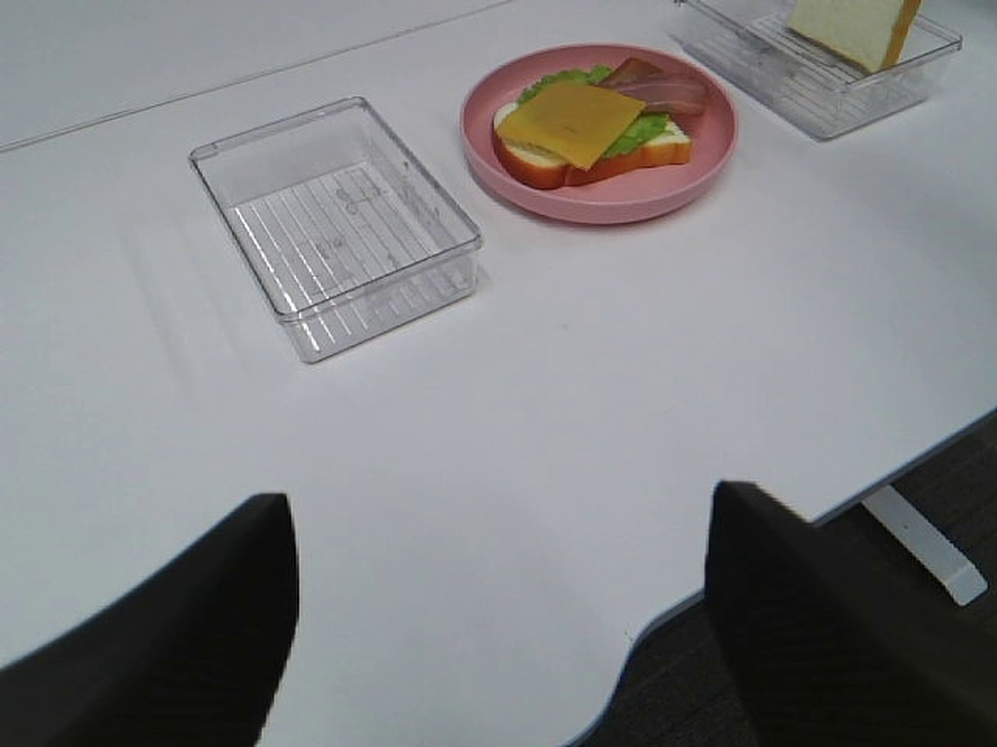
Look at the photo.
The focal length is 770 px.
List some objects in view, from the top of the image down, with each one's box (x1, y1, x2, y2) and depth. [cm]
- pink plate: [461, 44, 738, 224]; 56.3 cm
- bacon slice: [598, 58, 707, 115]; 60.1 cm
- green lettuce leaf: [517, 65, 612, 104]; 62.6 cm
- yellow cheese slice: [497, 81, 645, 170]; 57.6 cm
- bread slice: [492, 103, 692, 190]; 55.9 cm
- green lettuce leaf: [601, 114, 670, 159]; 57.7 cm

